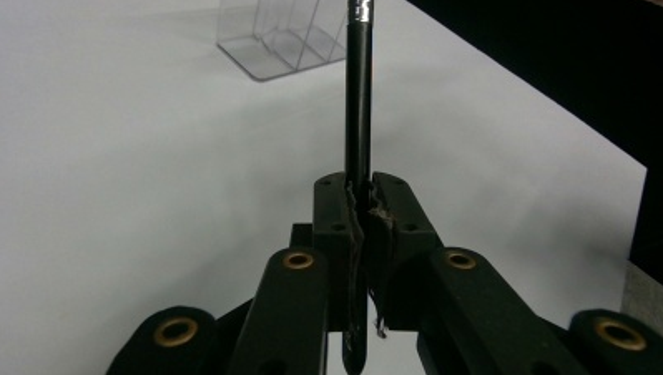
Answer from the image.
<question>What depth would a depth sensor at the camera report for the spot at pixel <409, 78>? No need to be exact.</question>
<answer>38 centimetres or so.</answer>
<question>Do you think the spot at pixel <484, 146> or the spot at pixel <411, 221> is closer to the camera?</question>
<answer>The spot at pixel <411, 221>, by the look of it.</answer>
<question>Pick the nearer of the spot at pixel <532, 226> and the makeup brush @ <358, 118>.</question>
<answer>The makeup brush @ <358, 118>, by the look of it.</answer>
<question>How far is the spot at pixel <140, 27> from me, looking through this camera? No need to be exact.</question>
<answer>Depth: 28 centimetres.</answer>
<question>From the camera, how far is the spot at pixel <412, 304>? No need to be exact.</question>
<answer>Maybe 8 centimetres.</answer>
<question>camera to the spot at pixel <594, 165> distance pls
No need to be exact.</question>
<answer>Around 40 centimetres.</answer>
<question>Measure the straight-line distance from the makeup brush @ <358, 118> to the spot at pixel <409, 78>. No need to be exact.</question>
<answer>About 32 centimetres, straight-line.</answer>
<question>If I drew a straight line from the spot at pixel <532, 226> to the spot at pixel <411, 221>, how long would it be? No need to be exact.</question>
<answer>About 25 centimetres, straight-line.</answer>
